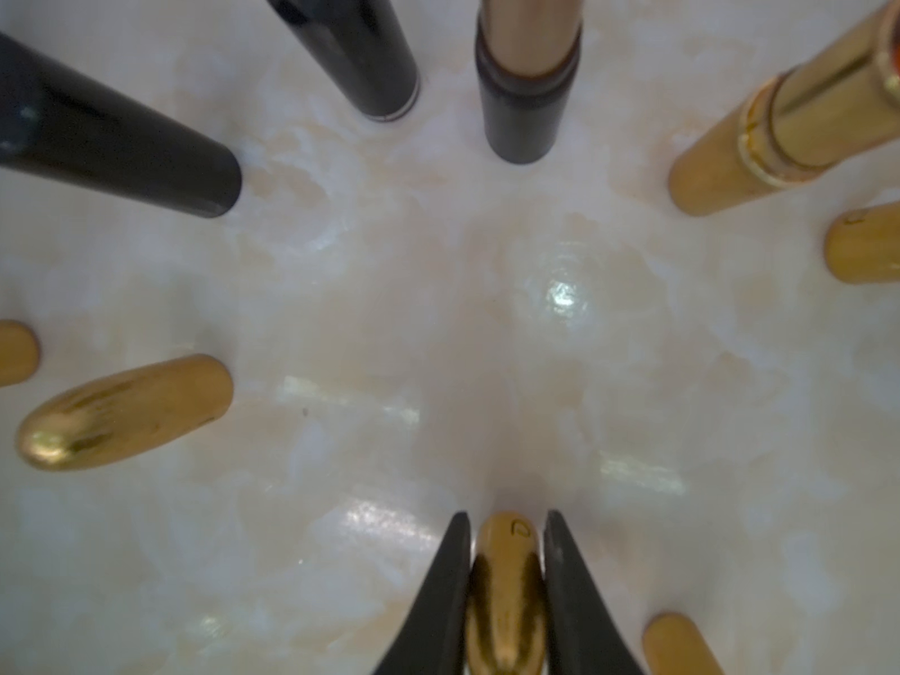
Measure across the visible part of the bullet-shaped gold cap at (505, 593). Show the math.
Real size ≈ 1.5 cm
Edge pixels: (471, 593), (543, 593)
Size in pixels = 543 - 471 = 72 px
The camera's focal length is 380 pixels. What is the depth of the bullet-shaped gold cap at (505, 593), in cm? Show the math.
Distance from the camera = focal length * real size / size in pixels = 380 * 1.5 / 72 = 7.9 cm
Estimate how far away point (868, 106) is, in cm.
5.2
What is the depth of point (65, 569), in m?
0.113
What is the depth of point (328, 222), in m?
0.107
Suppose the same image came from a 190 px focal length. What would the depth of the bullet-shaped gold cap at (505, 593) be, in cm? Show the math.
Distance from the camera = focal length * real size / size in pixels = 190 * 1.5 / 72 = 4.0 cm
